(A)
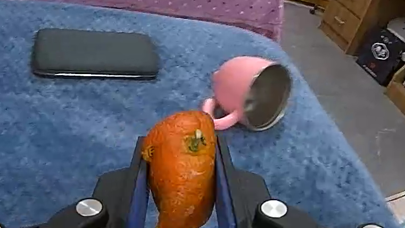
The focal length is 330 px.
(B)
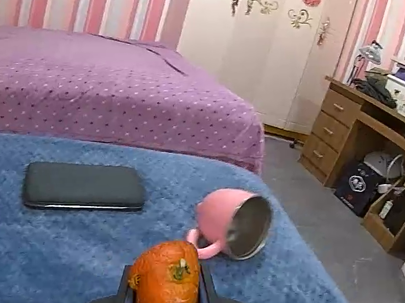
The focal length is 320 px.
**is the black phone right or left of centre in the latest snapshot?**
Left

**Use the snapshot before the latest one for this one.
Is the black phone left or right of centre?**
Left

